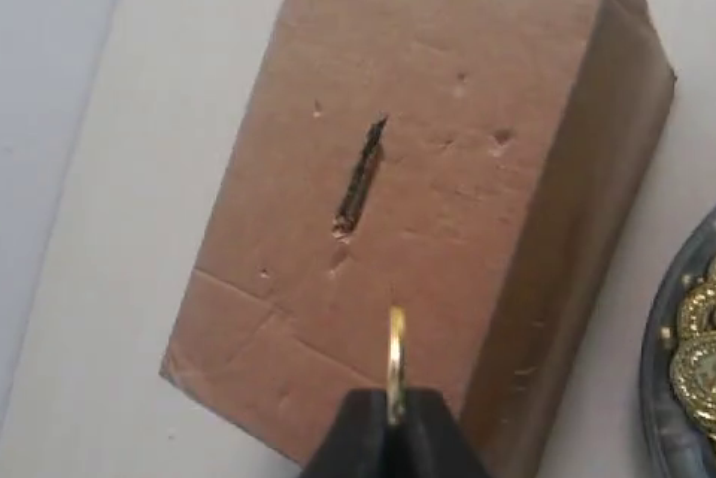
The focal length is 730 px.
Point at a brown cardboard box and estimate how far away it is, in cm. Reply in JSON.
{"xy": [512, 63], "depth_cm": 24.6}
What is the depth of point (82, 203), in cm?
52.9
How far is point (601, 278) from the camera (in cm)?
32.3
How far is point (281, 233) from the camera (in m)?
0.287
